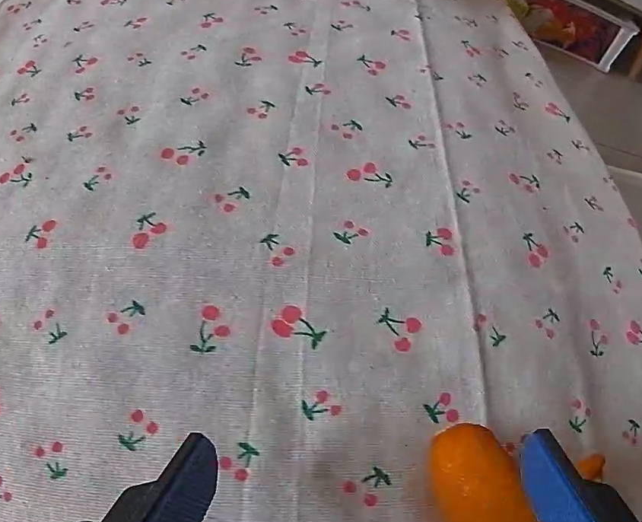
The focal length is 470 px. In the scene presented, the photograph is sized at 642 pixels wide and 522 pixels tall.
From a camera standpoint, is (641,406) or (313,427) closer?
(313,427)

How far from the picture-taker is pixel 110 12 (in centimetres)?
24.7

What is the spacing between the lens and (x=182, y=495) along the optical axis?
0.291 ft

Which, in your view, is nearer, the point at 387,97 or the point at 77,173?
the point at 77,173

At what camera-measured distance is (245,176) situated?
0.189 meters

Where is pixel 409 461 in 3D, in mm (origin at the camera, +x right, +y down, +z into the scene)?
(27, 63, 137)

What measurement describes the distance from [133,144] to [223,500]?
5.87 inches

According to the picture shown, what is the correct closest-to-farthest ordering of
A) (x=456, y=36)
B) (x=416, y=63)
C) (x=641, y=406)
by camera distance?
(x=641, y=406) → (x=416, y=63) → (x=456, y=36)

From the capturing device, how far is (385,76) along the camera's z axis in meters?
0.237

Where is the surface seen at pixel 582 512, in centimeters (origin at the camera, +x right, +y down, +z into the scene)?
(5.0, 4.7, 7.0)

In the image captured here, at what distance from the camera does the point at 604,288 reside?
191mm

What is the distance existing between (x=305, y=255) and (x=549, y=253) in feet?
0.358

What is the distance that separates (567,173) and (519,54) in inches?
4.71

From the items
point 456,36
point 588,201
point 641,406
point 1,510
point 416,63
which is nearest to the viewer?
point 1,510

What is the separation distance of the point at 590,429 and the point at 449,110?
0.548ft

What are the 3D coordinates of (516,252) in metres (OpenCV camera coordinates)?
(0.082, -0.005, 0.187)

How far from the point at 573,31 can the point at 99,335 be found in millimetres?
1150

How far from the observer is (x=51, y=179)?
0.584 feet

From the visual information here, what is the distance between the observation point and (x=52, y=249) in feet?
0.527

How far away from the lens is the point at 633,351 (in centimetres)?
17.6

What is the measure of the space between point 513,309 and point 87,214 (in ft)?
0.564

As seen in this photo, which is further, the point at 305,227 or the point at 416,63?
the point at 416,63

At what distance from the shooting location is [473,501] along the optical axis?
0.115 metres
